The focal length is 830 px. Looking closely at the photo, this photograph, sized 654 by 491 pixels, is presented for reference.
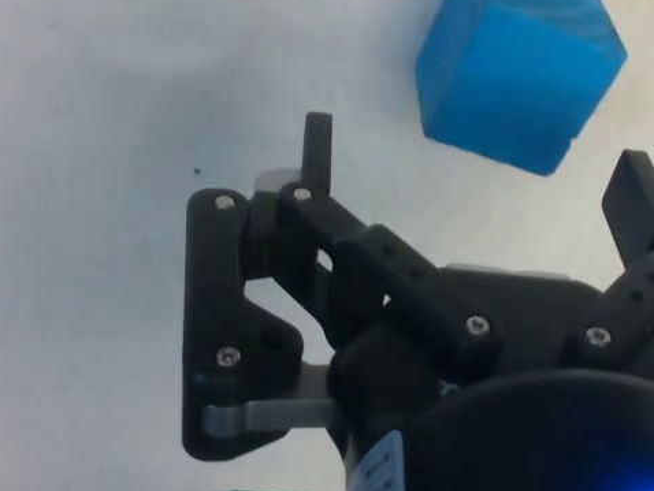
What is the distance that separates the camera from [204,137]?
1.106 feet

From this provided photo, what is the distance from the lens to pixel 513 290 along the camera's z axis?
152 mm

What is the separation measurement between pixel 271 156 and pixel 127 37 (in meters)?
0.07

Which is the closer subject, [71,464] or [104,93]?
[104,93]

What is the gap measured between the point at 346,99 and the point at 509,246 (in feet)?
0.34

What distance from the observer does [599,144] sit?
33.2cm

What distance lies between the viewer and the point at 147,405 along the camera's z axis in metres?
0.45

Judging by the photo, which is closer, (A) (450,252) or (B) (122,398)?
(A) (450,252)

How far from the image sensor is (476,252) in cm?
37.0

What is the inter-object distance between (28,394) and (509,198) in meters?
0.27

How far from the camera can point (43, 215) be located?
1.199 feet

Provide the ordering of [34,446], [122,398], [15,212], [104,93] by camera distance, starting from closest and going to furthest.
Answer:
[104,93] → [15,212] → [122,398] → [34,446]

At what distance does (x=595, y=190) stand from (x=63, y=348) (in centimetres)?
26.4

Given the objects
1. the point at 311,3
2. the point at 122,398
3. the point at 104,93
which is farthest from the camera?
the point at 122,398

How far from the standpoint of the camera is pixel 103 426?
0.46 m

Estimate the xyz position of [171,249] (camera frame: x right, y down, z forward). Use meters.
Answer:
(-0.069, 0.002, 0.376)

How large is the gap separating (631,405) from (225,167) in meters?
0.25

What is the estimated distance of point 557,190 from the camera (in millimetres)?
347

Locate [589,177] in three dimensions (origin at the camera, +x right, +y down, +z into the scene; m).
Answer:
(0.109, -0.028, 0.342)

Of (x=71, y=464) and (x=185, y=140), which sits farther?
(x=71, y=464)

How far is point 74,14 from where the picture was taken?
306 millimetres

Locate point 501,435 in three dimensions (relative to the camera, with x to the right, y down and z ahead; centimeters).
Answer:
(2.4, 2.6, 11.1)

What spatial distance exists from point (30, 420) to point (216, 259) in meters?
0.33
